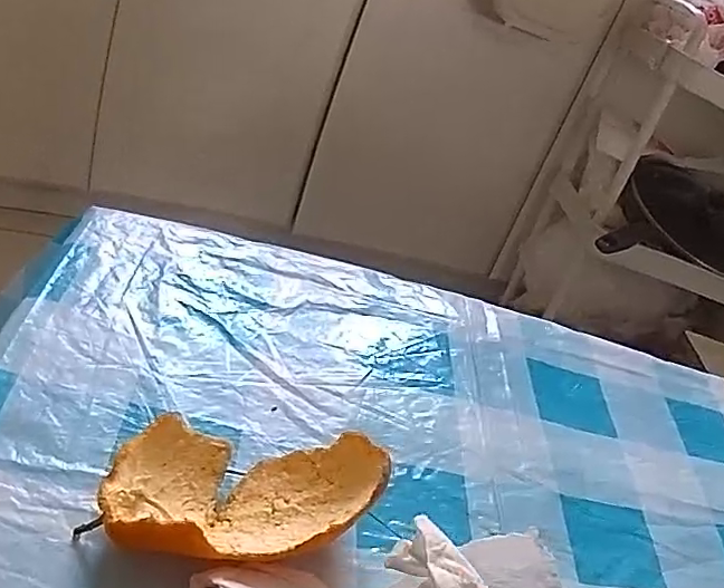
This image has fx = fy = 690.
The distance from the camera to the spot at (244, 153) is 112.7 centimeters.
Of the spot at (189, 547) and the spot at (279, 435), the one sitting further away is the spot at (279, 435).
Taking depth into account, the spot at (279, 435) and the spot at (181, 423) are 5.5 centimeters apart.
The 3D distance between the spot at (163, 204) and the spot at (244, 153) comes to 17.1 centimeters.
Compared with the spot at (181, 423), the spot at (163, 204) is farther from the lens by 88.9 centimeters.
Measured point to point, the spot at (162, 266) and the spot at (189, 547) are 21.3 centimeters apart.
